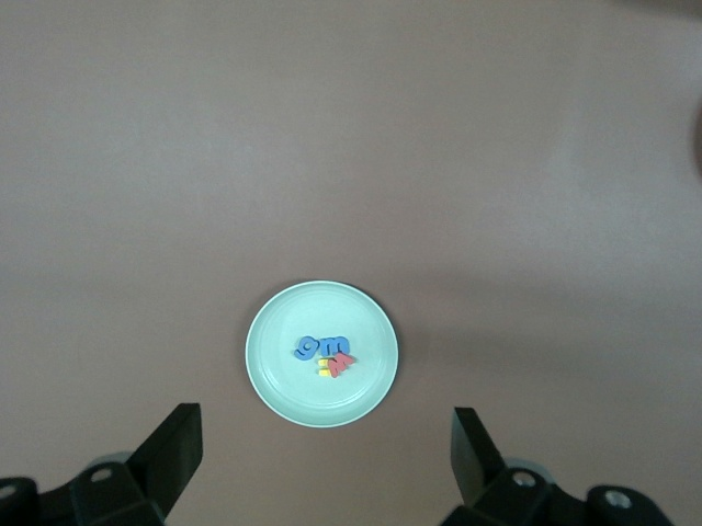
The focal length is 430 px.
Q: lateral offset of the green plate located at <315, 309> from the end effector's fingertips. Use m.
0.043 left
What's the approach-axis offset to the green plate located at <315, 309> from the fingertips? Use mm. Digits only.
404
